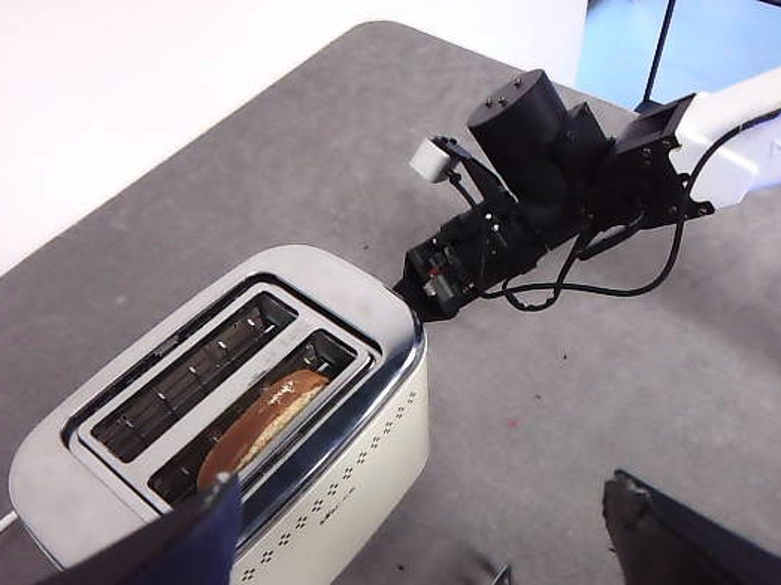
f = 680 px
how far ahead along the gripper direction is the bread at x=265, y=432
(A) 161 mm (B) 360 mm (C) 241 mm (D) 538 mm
C
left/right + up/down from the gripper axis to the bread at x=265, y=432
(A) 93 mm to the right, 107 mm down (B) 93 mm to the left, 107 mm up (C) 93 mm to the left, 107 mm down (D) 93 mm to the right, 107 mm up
C
